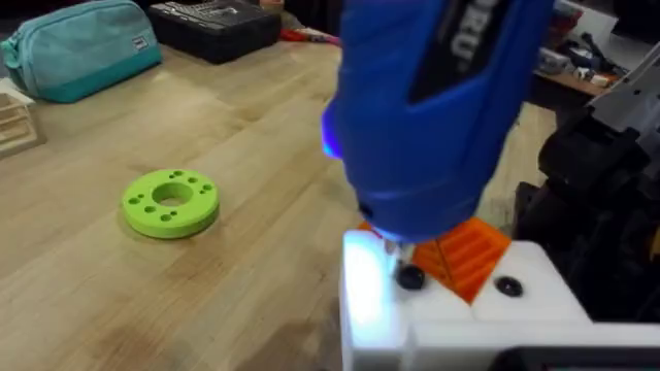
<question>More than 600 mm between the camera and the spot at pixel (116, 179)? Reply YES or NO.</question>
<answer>NO</answer>
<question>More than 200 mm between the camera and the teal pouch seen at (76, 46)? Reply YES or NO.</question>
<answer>YES</answer>
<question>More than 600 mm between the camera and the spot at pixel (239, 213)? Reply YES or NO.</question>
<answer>NO</answer>
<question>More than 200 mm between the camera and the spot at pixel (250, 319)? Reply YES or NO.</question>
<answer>YES</answer>
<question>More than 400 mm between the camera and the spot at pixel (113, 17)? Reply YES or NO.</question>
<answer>YES</answer>
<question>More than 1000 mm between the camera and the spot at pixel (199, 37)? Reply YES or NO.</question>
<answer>NO</answer>
